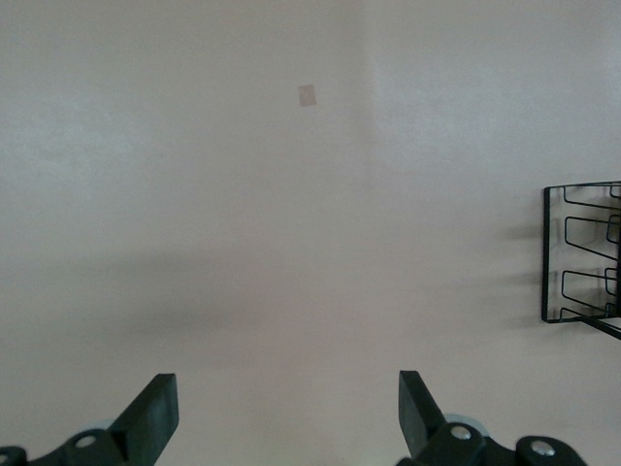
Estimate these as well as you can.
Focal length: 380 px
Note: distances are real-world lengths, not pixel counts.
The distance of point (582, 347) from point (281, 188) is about 22.7 inches.
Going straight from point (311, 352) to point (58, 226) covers 17.5 inches.
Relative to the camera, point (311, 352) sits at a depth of 24.5 inches.
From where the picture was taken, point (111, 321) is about 23.7 inches away.
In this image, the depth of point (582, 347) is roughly 25.1 inches.
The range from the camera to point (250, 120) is 22.2 inches.
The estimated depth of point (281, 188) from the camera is 22.8 inches.
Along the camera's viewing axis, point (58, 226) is 22.6 inches out.
